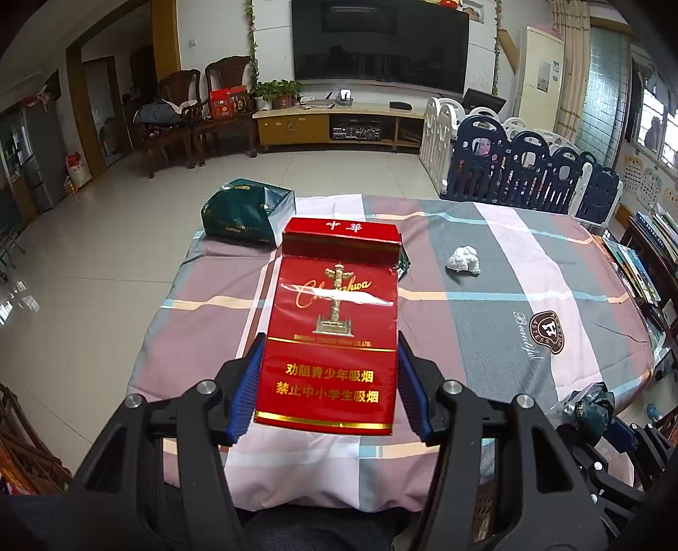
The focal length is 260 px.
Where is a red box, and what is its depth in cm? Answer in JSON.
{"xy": [330, 351], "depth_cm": 10.4}
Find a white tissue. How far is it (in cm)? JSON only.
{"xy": [465, 259], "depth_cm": 35.7}
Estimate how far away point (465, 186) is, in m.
1.431
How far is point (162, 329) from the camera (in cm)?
30.5
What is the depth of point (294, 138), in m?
2.046
